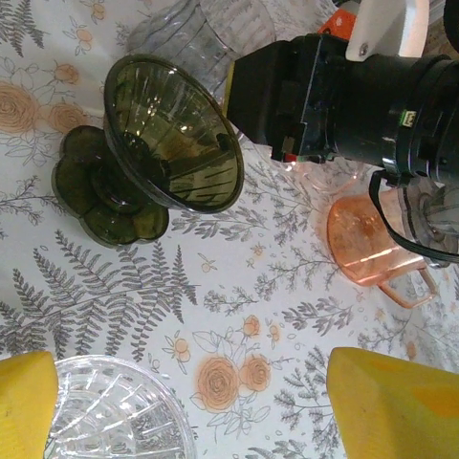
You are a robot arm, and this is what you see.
True or false: from the camera, it is false that the dark green dripper at column 163, row 134 is left of the orange plastic dripper at column 363, row 251? -> false
If I push the orange plastic dripper at column 363, row 251 from its left side, will it move away from the centre or toward the centre of the photo? -> away from the centre
By the rule that equal-sized things look smaller with distance, which of two equal-sized objects at these positions would seem largest, the orange plastic dripper at column 363, row 251 or the dark green dripper at column 163, row 134? -> the dark green dripper
If someone wrongly assumed the dark green dripper at column 163, row 134 and the orange plastic dripper at column 363, row 251 were equally far from the camera, would they overestimate or underestimate how big the orange plastic dripper at column 363, row 251 is compared with the dark green dripper at column 163, row 134? -> underestimate
